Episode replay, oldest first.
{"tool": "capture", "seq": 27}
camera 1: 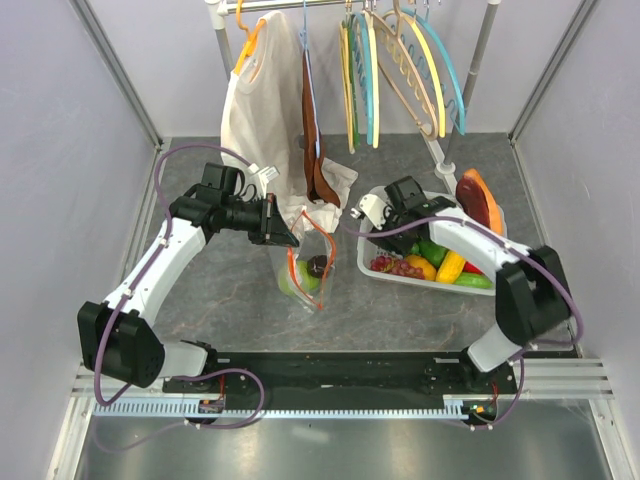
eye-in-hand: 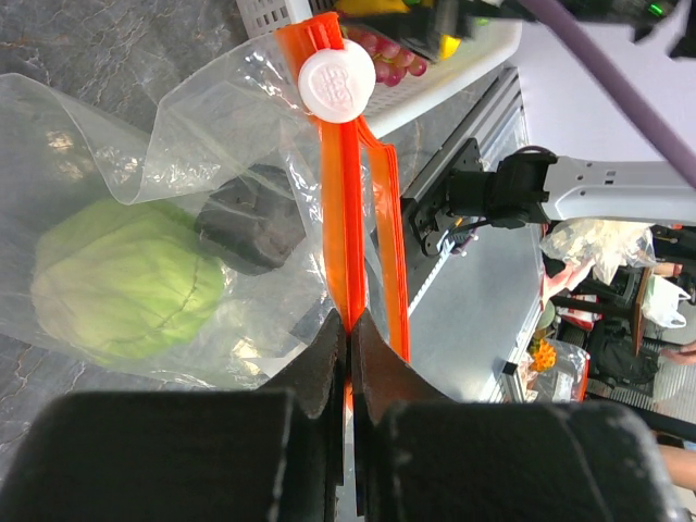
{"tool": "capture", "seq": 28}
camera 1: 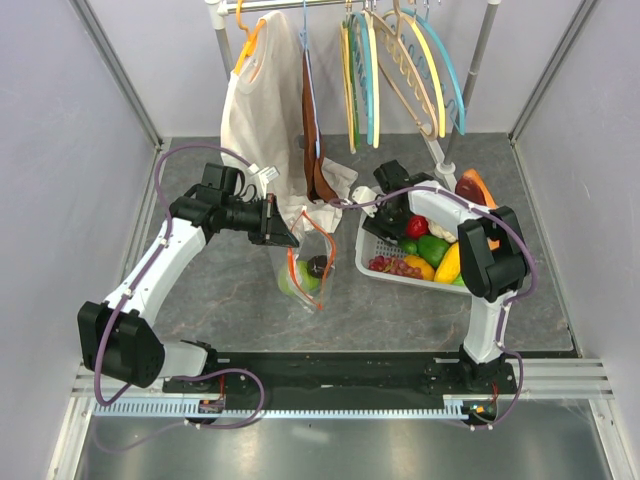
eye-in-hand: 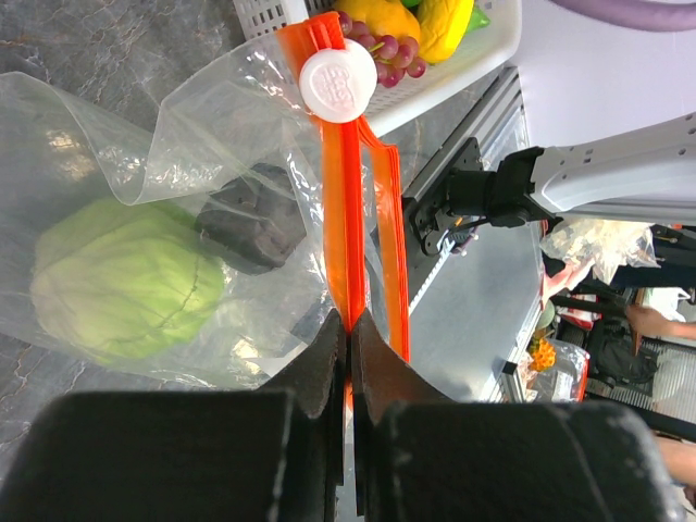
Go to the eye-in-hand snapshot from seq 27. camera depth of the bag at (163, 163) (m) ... 0.30
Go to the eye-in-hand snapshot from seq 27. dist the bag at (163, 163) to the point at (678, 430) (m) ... 3.82
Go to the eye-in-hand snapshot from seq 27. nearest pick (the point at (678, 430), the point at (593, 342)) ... point at (678, 430)
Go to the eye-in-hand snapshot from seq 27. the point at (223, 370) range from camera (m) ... 0.36
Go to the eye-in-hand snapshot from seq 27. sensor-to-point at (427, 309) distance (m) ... 0.62
